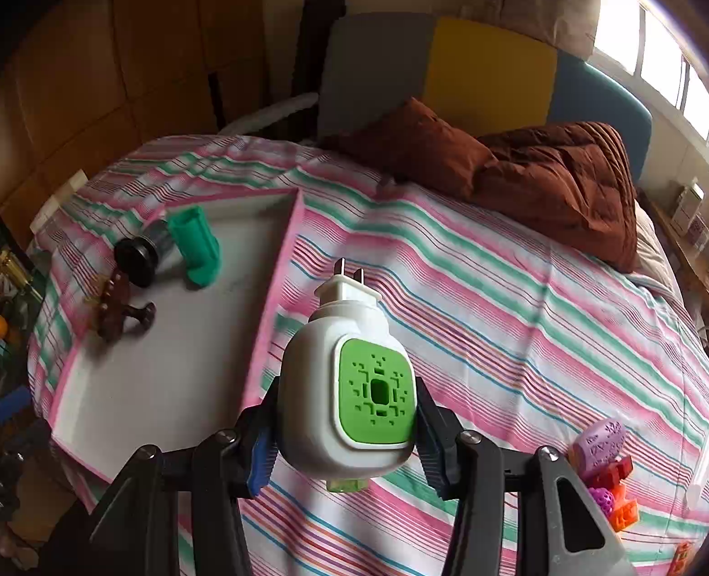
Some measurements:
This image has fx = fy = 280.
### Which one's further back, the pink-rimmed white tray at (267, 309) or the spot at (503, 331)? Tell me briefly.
The spot at (503, 331) is further.

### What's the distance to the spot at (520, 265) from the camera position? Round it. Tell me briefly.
About 11 in from the camera.

